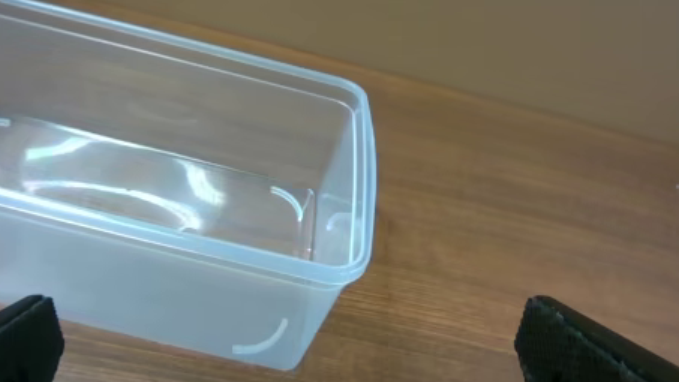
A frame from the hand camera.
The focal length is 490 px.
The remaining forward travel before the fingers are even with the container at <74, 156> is 0.261 m.
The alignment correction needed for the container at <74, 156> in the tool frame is 0.168 m to the left and 0.098 m down.
